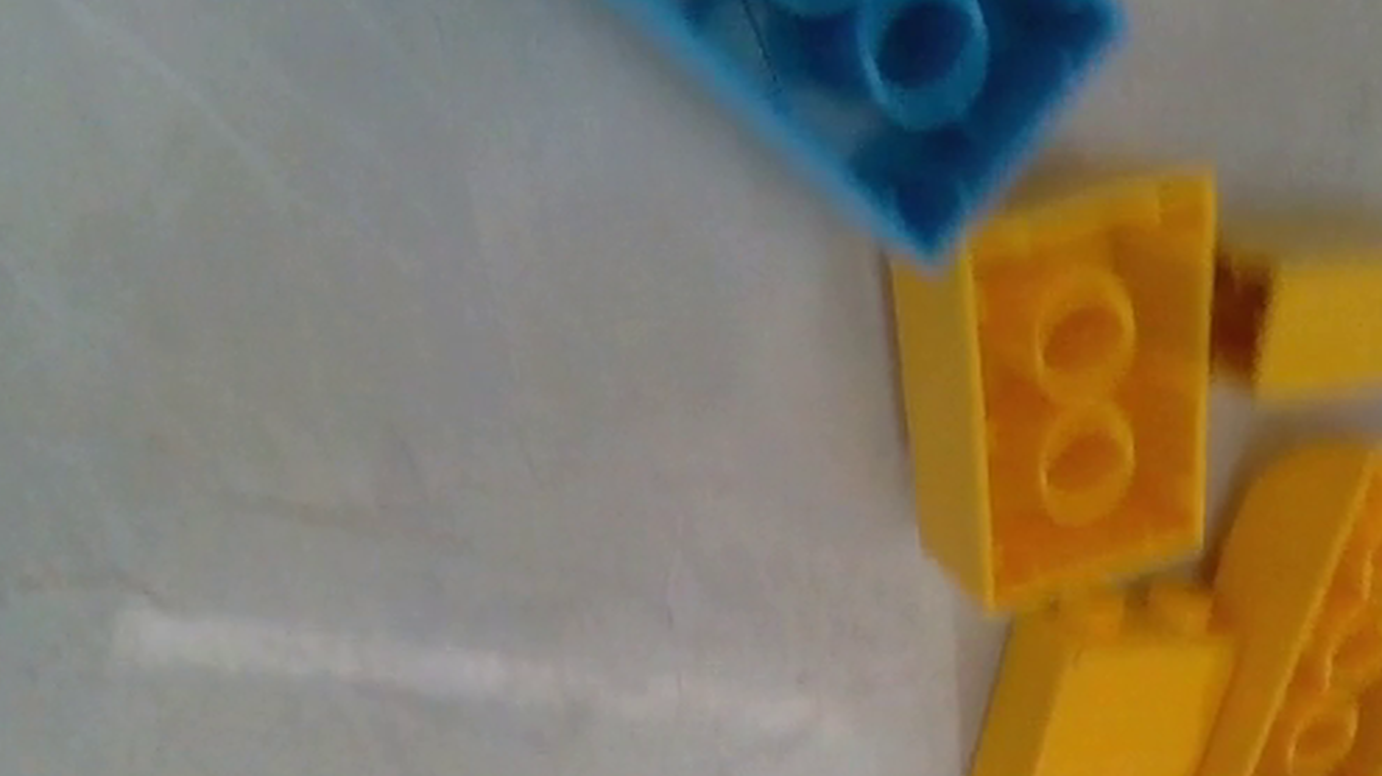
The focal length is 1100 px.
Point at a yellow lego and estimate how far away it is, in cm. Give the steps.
Pixel: (1056, 347)
Edges: (907, 410), (1207, 379)
Span in the image = sqrt((1207 - 907)^2 + (410 - 379)^2) = 302 px
True span ≈ 3.6 cm
Depth = focal length * true span / span in the image = 1100 * 3.6 / 302 = 13.1 cm
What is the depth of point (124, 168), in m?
0.111
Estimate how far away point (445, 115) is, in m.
0.117
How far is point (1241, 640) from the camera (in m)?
0.165
